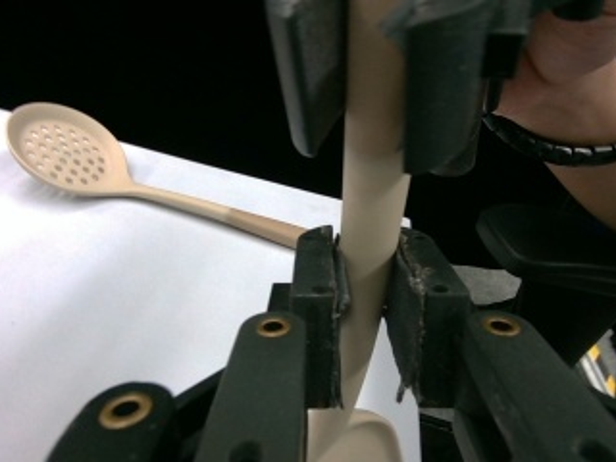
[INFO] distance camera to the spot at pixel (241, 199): 44.2 cm
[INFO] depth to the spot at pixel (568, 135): 23.3 cm
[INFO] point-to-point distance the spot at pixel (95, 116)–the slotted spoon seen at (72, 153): 94.8 cm
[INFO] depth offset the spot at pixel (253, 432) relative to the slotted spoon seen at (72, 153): -35.3 cm
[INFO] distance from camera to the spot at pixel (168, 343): 29.0 cm
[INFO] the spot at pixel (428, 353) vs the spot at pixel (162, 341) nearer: The spot at pixel (428, 353)
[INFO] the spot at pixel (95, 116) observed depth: 122.7 cm
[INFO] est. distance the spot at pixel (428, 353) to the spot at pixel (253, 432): 4.0 cm
